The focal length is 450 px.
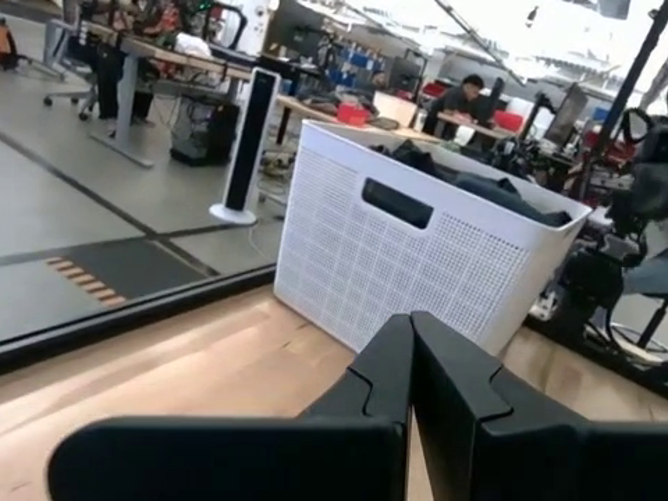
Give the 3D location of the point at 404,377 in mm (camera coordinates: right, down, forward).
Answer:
(11, 20, 70)

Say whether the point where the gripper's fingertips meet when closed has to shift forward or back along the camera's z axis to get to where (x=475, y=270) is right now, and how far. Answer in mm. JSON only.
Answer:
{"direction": "forward", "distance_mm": 318}

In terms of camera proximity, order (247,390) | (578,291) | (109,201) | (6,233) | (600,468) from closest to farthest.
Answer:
(600,468) < (247,390) < (578,291) < (6,233) < (109,201)

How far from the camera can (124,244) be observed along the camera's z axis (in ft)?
8.09

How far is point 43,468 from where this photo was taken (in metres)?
0.31

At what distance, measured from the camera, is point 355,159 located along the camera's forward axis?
1.536 ft

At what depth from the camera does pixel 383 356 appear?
78mm

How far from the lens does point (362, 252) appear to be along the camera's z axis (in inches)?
19.44

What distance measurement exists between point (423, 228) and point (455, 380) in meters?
0.38

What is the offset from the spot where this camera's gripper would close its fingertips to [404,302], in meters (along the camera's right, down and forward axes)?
(0.057, 0.036, 0.372)

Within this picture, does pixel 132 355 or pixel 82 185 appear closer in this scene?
pixel 132 355

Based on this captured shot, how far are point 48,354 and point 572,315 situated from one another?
69.9cm

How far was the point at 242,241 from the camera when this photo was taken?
292.2cm

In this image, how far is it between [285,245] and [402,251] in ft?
0.52

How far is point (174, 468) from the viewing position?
36 mm

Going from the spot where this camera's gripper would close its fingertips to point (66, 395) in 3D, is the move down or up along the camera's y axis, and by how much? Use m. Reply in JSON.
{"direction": "down", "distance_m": 0.093}

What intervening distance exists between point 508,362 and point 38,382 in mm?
527

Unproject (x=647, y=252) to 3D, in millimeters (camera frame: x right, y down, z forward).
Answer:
(460, 3, 620)

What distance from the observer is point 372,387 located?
0.07m

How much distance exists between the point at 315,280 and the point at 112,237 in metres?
2.27

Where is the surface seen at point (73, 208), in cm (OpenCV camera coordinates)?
(-148.8, -24.3, 270.0)

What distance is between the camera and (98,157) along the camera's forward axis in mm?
3552

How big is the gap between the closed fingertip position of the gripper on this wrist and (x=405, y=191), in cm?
35.0

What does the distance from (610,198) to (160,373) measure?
1.842ft

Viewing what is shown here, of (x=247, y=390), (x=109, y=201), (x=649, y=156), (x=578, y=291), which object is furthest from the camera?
(x=109, y=201)

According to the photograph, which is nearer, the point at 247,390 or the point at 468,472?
the point at 468,472
